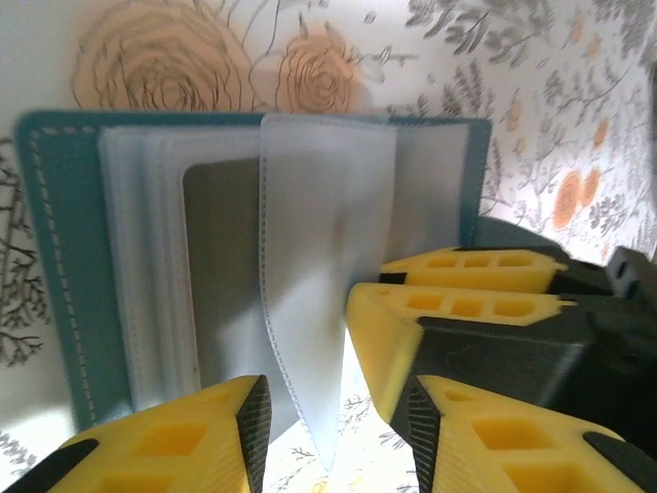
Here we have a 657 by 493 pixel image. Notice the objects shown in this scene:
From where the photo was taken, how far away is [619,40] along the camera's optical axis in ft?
0.820

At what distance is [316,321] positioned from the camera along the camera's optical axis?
130mm

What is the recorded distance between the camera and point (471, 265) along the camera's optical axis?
14.0cm

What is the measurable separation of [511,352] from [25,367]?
108mm

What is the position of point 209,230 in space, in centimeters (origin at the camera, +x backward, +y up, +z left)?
(-9.9, 0.4, 3.0)

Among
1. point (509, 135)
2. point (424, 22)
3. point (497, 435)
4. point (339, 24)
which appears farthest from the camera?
point (509, 135)

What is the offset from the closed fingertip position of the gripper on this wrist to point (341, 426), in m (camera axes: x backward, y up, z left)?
(-0.073, -0.041, -0.002)

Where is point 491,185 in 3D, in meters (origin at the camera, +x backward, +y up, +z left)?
(-0.194, 0.030, -0.078)

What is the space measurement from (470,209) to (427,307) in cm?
8.1

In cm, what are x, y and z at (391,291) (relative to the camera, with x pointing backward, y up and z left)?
(-12.4, -1.4, -1.8)

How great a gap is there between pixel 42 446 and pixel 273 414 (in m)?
0.066

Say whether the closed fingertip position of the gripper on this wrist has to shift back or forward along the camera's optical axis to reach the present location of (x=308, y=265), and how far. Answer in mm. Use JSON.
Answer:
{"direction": "forward", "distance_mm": 27}

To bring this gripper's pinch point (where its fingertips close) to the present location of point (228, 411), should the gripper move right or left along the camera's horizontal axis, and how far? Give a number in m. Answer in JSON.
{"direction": "left", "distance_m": 0.021}

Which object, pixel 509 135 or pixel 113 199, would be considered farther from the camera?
pixel 509 135

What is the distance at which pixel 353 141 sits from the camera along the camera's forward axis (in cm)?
11.8

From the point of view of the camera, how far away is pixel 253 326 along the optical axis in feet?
0.388

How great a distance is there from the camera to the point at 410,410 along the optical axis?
0.304 feet

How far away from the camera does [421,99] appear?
144 mm

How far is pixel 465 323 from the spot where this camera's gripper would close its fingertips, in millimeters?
36

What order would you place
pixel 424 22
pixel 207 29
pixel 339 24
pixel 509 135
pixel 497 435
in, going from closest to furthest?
pixel 497 435, pixel 207 29, pixel 339 24, pixel 424 22, pixel 509 135

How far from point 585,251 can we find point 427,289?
26.8 cm

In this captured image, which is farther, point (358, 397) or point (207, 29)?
point (358, 397)

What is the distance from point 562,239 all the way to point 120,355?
11.09 inches

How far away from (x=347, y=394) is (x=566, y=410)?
0.086m

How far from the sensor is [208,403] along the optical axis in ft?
0.249

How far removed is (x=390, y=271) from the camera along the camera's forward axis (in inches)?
5.54

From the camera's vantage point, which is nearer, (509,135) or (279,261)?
(279,261)
